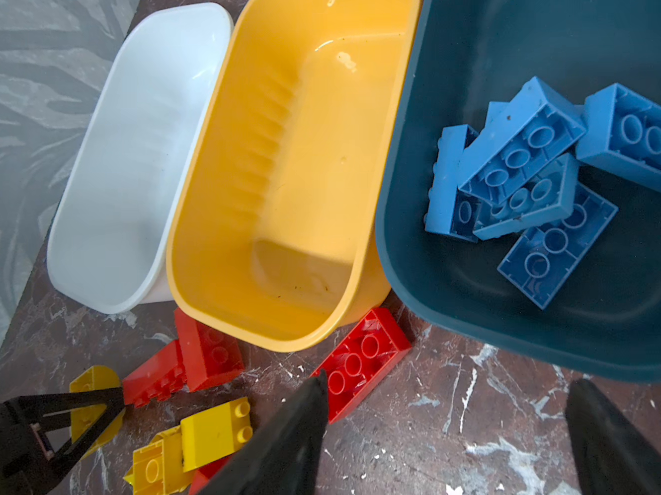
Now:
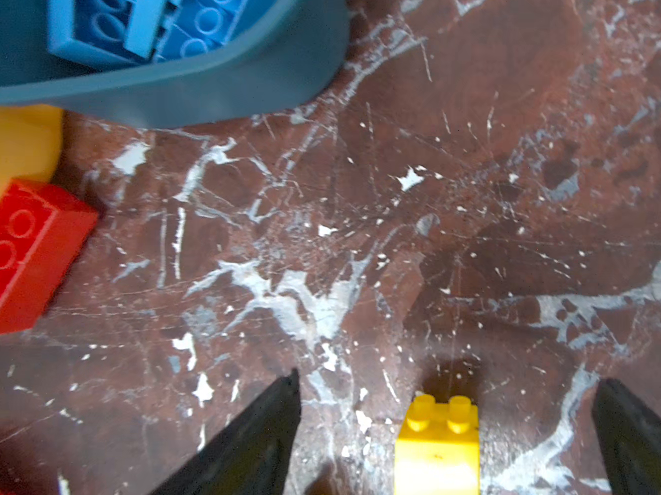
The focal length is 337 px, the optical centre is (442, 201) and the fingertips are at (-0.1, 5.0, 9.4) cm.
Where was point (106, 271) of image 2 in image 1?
[404, 393]
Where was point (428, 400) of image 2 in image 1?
out of view
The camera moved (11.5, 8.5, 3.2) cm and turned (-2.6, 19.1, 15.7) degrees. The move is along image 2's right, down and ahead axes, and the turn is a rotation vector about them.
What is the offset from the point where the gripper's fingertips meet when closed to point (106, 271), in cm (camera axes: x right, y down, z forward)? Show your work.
Match in image 1: (404, 393)
Lens distortion: small
With the camera's turn undone = (404, 393) rotated by (2.6, -19.1, -15.7) degrees = (342, 405)
Disparity in x = 342 - 106 = 236 px
Pixels from centre = 342 - 442 = -100 px
Depth = (focal length · move right - pixels from centre · move ahead) / disparity = (337 · 11.5 - (-100) · 3.2) / 236 = (3875.5 - (-320)) / 236 = 4195.5 / 236 = 17.8 cm
Right of the camera ≈ -17.8 cm
Down from the camera ≈ 3.4 cm
Offset = (right, down, depth) - fingertips = (-17.8, 3.4, 17.8) - (-0.1, 5.0, 9.4) = (-17.7, -1.6, 8.4) cm
Between the fingers? no
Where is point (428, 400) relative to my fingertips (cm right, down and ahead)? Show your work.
Match in image 1: out of view, so can't triangulate
Depth ≈ 14.8 cm
Right of the camera ≈ -0.6 cm
Down from the camera ≈ 8.2 cm
Offset = (right, down, depth) - fingertips = (-0.6, 8.2, 14.8) - (-0.1, 5.0, 9.4) = (-0.5, 3.2, 5.4) cm
Between the fingers? no
